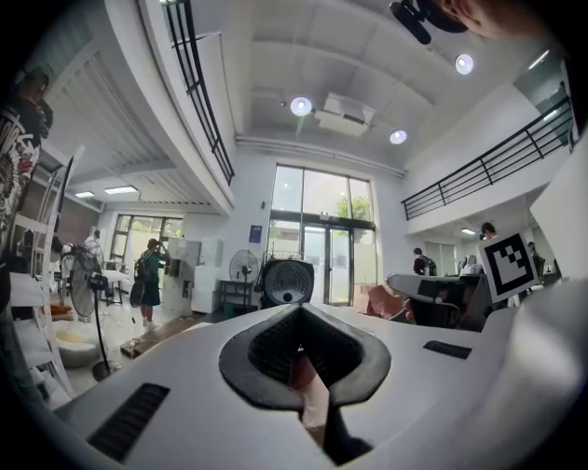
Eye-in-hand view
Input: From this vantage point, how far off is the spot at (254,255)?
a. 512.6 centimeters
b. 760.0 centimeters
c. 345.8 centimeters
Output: c. 345.8 centimeters
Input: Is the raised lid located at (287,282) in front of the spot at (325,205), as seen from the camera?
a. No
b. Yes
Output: b. Yes
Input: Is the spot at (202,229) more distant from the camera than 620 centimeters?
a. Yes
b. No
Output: b. No
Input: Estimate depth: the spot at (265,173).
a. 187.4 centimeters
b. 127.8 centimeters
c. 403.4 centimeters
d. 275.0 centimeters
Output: c. 403.4 centimeters
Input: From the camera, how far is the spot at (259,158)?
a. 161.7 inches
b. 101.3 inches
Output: a. 161.7 inches
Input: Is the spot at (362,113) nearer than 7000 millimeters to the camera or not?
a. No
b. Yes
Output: b. Yes
